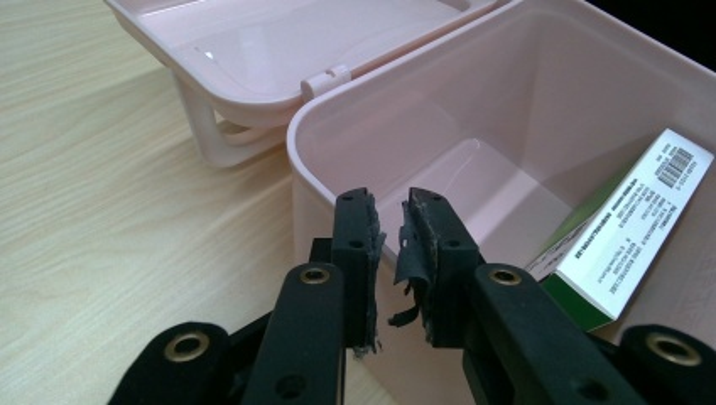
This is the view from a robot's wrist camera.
Is the distance from the camera to point (539, 215) smaller than the distance from the camera to point (313, 151)? Format: JSON
Answer:
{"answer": false}
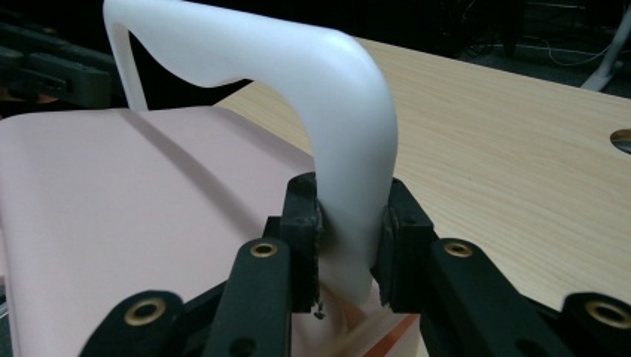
Is the distance from the camera to point (334, 304) smaller than the distance from the camera to point (326, 18)? Format: JSON
Answer:
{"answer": true}
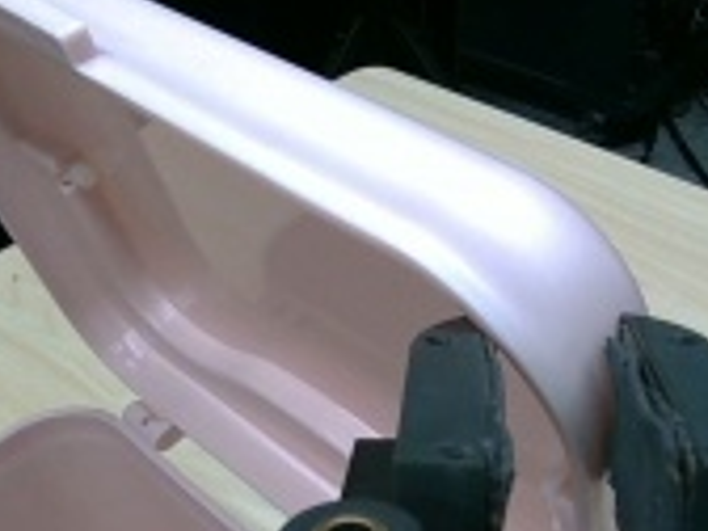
Is the distance from the camera to point (242, 448) smaller than the distance from the camera to point (600, 48)? Format: JSON
Answer:
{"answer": true}
